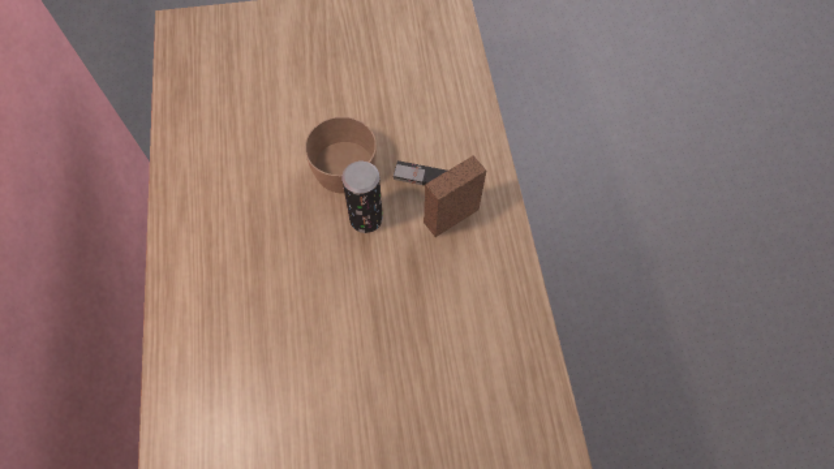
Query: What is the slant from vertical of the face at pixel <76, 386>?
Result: 0 deg.
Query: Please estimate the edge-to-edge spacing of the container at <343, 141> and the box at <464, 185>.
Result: 11.0 cm.
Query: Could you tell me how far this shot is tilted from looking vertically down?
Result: 26 deg.
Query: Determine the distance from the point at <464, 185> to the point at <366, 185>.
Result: 14.0 cm.
